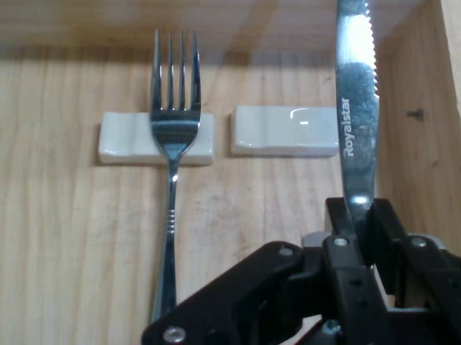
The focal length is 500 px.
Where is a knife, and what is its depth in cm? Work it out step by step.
Pixel: (357, 112)
Opposite edges: (336, 93), (376, 93)
Apparent span = 376 − 336 = 40 px
Actual span ≈ 1.4 cm
Distance from the camera = focal length × actual span ÷ apparent span = 500 × 1.4 ÷ 40 = 17.5 cm
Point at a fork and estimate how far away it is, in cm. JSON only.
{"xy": [174, 152], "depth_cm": 32.8}
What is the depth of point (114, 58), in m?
0.369
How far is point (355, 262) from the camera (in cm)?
12.6
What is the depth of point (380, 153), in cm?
36.3
